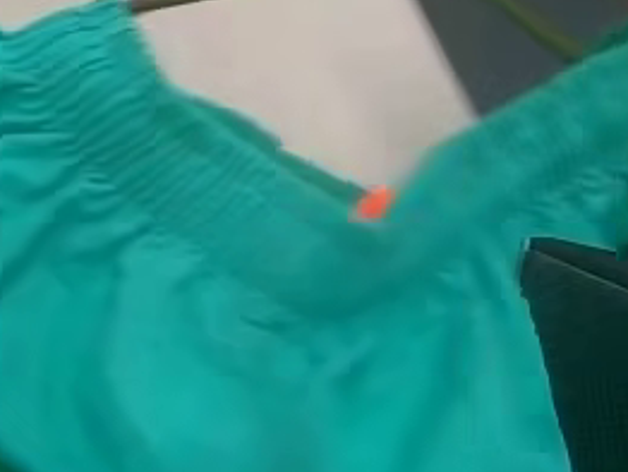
1. So how far away from us is point 564,262 in this picture?
(A) 10.1 cm
(B) 18.5 cm
(A) 10.1 cm
2. Depth of point 351,396 minus depth of point 574,374?
(A) 14.9 cm
(B) 61.3 cm
(C) 7.3 cm
(D) 30.2 cm
(A) 14.9 cm
3. Could you figure out which of point 389,331 and point 425,92 is farther away?
(A) point 425,92
(B) point 389,331
(A) point 425,92
4. distance from camera to point 315,89?
(A) 415.6 cm
(B) 91.0 cm
(C) 194.5 cm
(D) 42.6 cm
(D) 42.6 cm
5. Estimate the real-world distance between point 315,89 and point 351,396.
(A) 39.6 cm
(B) 74.6 cm
(C) 11.2 cm
(D) 21.1 cm
(D) 21.1 cm
